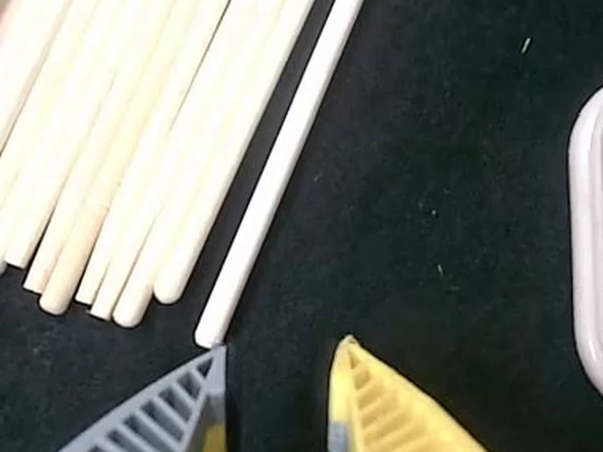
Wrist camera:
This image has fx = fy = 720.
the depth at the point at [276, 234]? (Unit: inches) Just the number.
6.0
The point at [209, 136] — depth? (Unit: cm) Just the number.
15.5
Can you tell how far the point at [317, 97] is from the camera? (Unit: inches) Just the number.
6.2
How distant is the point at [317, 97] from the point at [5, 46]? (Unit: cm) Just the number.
7.1
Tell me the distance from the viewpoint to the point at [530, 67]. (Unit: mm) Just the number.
159
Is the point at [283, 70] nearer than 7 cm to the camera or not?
no
